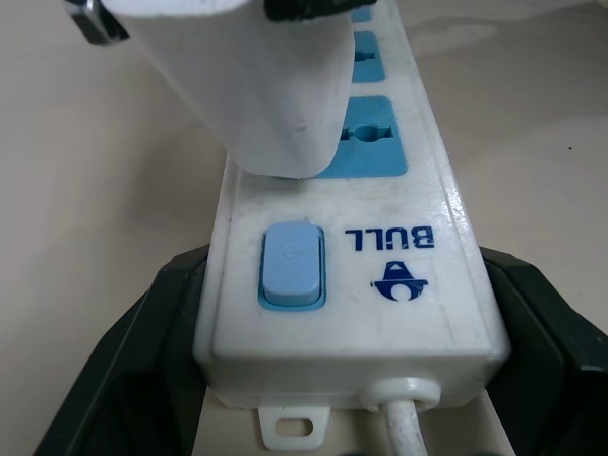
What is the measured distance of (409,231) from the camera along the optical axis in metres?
0.08

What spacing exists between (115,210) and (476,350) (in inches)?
4.72

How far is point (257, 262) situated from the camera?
0.263 ft

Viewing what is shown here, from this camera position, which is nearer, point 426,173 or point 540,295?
point 540,295

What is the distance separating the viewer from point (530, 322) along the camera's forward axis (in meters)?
0.07

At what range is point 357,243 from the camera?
83 mm

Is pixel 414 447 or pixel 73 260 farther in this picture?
pixel 73 260

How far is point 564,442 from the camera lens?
0.06 metres

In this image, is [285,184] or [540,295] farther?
[285,184]

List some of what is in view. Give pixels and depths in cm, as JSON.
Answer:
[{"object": "strip", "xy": [419, 182], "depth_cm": 9.2}]

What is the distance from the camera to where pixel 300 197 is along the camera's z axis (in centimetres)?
9.0

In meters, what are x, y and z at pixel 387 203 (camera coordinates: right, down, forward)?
(0.018, -0.005, 0.089)

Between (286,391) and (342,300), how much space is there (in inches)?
0.93

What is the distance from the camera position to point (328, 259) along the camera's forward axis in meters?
0.08

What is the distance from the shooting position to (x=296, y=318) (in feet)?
0.24

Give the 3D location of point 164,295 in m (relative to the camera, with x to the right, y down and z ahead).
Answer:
(-0.026, 0.012, 0.073)
